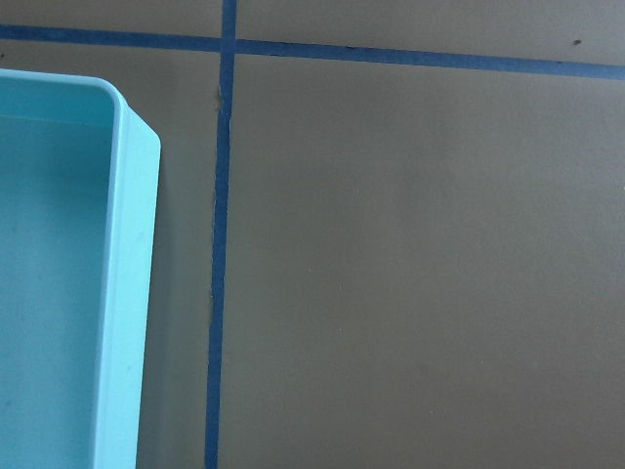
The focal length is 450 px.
pixel x=107, y=250 distance from viewpoint:
9 inches
viewer distance to pixel x=104, y=34:
13 inches
point-to-point distance pixel x=133, y=417–pixel x=107, y=250:
6 inches
measured depth of pixel x=388, y=325:
14 inches
lens-to-pixel x=20, y=291 distance:
13 inches
pixel x=178, y=61 depth (from camera):
13 inches
Euclidean distance pixel x=178, y=61 to pixel x=388, y=325:
10 inches
straight-line distance pixel x=20, y=291 to pixel x=226, y=29:
10 inches
